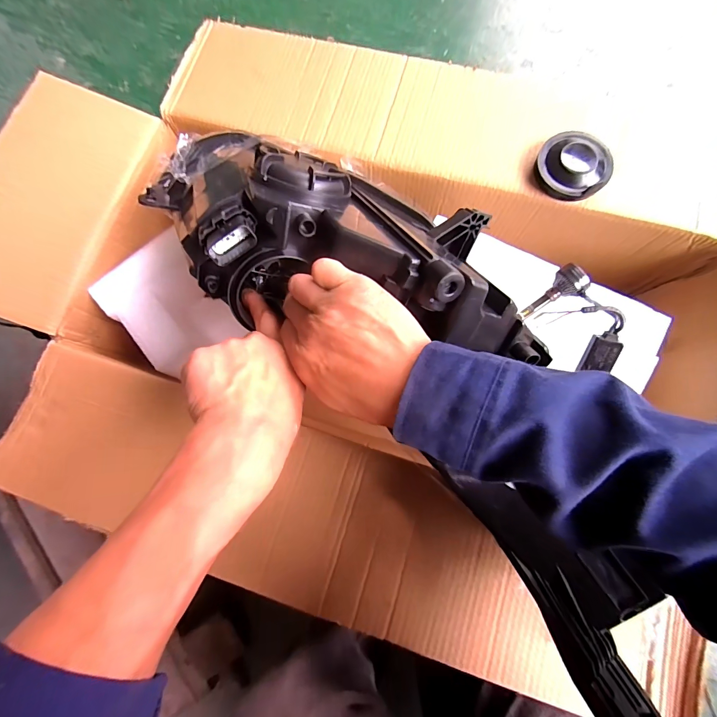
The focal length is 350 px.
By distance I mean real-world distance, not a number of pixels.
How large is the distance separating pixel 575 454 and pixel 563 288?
26.5 centimetres

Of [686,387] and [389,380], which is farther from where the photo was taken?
[686,387]

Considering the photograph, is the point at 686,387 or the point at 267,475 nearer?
the point at 267,475

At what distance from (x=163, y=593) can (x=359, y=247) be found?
0.755 ft

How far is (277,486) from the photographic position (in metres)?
0.36

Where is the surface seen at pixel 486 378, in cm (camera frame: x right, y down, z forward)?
(6.9, 1.1, 19.2)

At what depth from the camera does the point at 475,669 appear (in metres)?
0.32

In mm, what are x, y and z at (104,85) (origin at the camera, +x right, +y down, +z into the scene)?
(-615, -662, 860)

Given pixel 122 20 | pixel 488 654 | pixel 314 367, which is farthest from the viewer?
pixel 122 20

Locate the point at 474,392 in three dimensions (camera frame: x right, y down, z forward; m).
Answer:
(0.062, 0.018, 0.190)

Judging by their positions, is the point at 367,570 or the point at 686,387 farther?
the point at 686,387

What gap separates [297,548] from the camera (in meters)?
0.35

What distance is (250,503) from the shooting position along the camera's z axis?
0.21 meters

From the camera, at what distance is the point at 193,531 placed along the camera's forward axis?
7.33 inches

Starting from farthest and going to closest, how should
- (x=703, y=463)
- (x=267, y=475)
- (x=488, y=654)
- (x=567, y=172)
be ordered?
1. (x=567, y=172)
2. (x=488, y=654)
3. (x=267, y=475)
4. (x=703, y=463)

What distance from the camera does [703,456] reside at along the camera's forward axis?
161mm

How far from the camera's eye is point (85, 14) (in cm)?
88.8

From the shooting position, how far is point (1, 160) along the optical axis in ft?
1.37

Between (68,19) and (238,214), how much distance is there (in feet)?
3.79

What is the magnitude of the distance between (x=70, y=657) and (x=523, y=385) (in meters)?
0.24

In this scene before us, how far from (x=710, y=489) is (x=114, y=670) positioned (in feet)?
0.90

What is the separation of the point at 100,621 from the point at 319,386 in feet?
0.52

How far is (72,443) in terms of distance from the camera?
391mm
